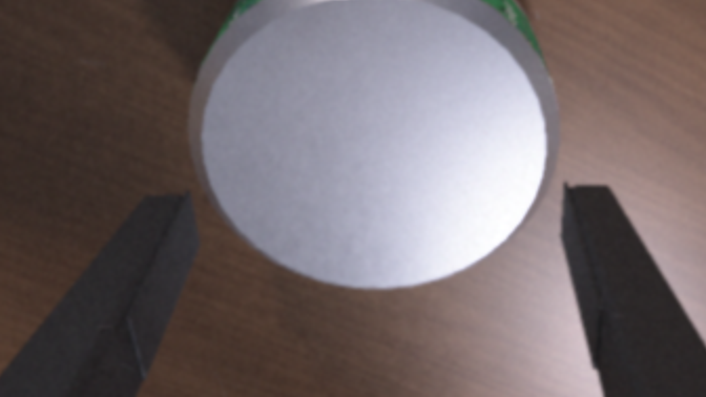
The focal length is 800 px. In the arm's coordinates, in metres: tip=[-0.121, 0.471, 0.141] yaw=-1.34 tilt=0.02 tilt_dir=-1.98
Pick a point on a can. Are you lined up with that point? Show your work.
Can: pixel (375, 114)
Going straight down, the gripper lands at: (386, 93)
Offset right in the picture: about -0.003 m
Offset up in the picture: about -0.004 m
Picture right, in the arm's axes = (cos(yaw), sin(yaw)) = (cos(-1.34), sin(-1.34)) = (0.229, -0.973)
Picture up, in the arm's axes = (-sin(yaw), cos(yaw)) = (0.973, 0.229)
Move = offset right * picture right + offset up * picture up = -0.003 * (0.229, -0.973) + (-0.004) * (0.973, 0.229) = (-0.005, 0.002) m
Goal = tip + move = (-0.121, 0.471) + (-0.005, 0.002) = (-0.126, 0.473) m
Distance to move = sqrt((-0.005)^2 + 0.002^2) = 0.005 m
Lined up (within 0.02 m)? 0.005 < 0.02, so yes
